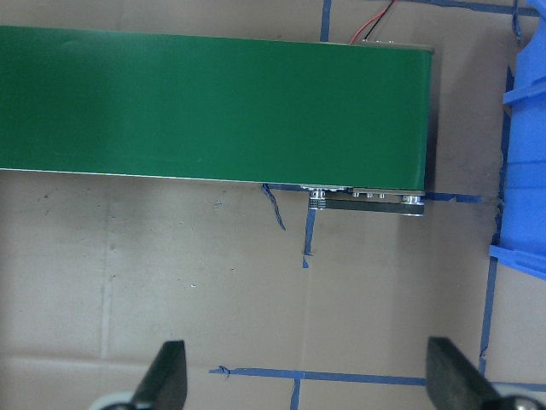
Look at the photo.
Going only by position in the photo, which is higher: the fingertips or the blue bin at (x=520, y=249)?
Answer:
the blue bin at (x=520, y=249)
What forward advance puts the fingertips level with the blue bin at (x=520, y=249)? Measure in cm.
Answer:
29.2
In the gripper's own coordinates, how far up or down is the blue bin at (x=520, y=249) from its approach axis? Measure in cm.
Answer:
2.6 down
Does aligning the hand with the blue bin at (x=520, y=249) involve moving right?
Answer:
yes
